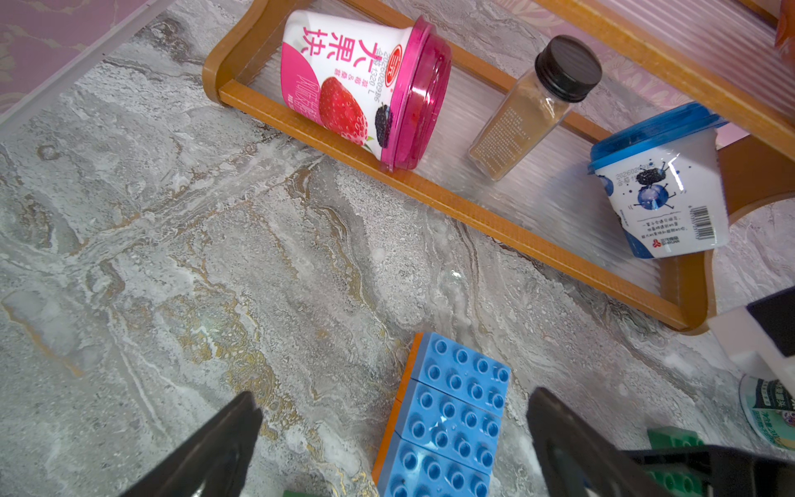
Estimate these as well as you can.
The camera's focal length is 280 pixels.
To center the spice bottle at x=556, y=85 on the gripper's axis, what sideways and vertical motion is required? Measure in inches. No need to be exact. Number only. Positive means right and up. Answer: (+4, +4)
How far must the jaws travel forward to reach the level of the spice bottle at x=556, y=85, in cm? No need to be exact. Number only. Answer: 15
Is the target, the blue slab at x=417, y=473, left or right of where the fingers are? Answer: right
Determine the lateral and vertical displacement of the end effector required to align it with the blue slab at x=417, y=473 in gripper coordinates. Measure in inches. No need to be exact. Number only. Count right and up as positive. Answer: (+1, -4)
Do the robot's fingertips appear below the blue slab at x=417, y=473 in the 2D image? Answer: Nope.
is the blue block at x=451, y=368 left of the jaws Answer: Nope.
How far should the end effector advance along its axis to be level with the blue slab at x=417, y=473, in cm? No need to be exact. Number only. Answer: 3
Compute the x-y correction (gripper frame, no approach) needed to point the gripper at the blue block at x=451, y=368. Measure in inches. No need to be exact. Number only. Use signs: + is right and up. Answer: (+2, -3)
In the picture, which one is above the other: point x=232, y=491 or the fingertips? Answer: The fingertips.
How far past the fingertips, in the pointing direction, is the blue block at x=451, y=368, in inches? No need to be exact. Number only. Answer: 3
